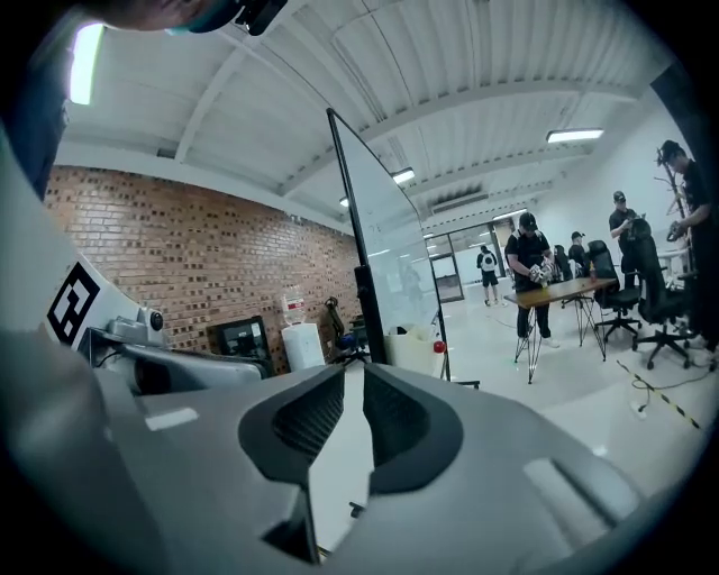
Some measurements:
How much further from the camera does the surface at column 427, row 195 appear to be than the surface at column 352, row 365?
(A) 0.90 metres (B) 0.10 metres (C) 0.21 metres (D) 0.44 metres
A
The surface at column 292, row 304: more than 2 metres from the lens or not?
(A) Yes (B) No
B
The surface at column 231, row 188 closer than 0.6 metres to the lens?
(A) Yes (B) No
B
Q: distance between the surface at column 302, row 240 and the surface at column 427, row 195?
(A) 2.42 metres (B) 5.27 metres
A
What distance separates the surface at column 302, row 240 from the camera?
(A) 0.74 metres (B) 1.24 metres (C) 0.44 metres (D) 2.08 metres
D
What's the distance to the surface at column 347, row 292 from the camera position?
(A) 1.92 metres (B) 3.94 metres (C) 2.75 metres
C
Please estimate how far the surface at column 352, row 365 lies from the surface at column 347, row 292.
(A) 1.18 metres (B) 2.11 metres (C) 3.77 metres (D) 0.66 metres
A
